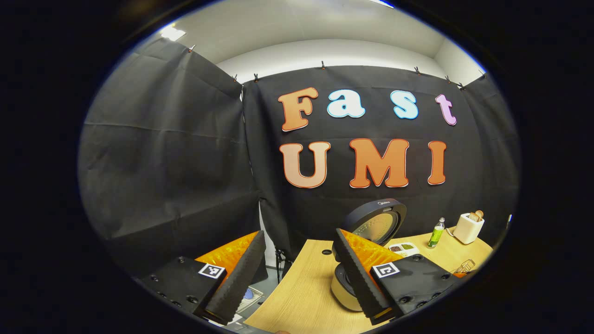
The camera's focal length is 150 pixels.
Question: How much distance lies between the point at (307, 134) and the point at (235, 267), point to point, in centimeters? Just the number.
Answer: 91.9

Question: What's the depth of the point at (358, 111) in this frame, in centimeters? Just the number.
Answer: 81.2

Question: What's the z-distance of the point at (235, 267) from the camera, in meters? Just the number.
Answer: 0.075

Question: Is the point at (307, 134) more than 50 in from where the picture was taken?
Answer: No.

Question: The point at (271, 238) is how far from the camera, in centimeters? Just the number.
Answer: 109.1

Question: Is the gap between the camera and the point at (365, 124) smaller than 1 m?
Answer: Yes.

